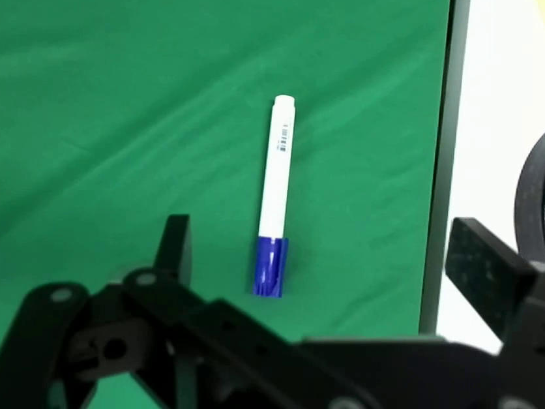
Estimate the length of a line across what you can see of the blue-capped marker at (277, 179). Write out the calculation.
Real size ~ 13.4 cm
Edges: (268, 296), (284, 95)
Apparent size = sqrt((284 - 268)**2 + (296 - 95)**2) = 202 px
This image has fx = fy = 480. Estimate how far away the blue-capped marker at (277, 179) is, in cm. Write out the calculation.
Depth = focal length * real size / apparent size = 480 * 13.4 / 202 = 31.8 cm
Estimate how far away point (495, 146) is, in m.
0.39
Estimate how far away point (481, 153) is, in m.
0.39
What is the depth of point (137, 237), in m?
0.30
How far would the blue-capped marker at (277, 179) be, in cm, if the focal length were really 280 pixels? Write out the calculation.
Depth = focal length * real size / apparent size = 280 * 13.4 / 202 = 18.6 cm
